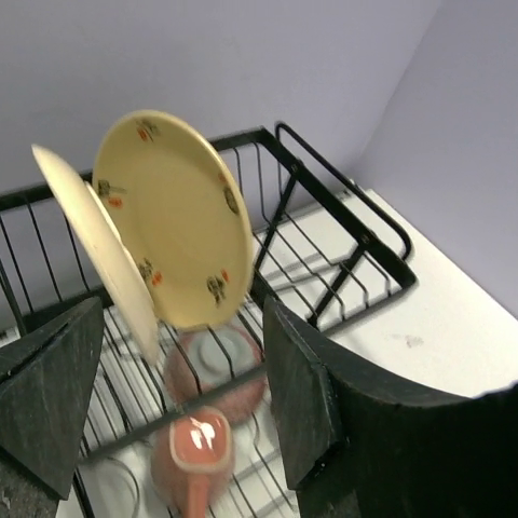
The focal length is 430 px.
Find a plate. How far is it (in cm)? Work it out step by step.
Position in the image: (164, 186)
Opposite edges: (130, 113), (230, 318)
Apparent size = √((230 - 130)² + (318 - 113)²) = 228 px
Real size ≈ 14.3 cm
Depth = focal length · real size / apparent size = 430 · 14.3 / 228 = 27.0 cm
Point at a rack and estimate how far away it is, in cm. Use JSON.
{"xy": [330, 288], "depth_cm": 39.9}
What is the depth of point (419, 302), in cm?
61.3
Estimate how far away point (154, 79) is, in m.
0.40
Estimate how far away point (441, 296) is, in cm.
62.5
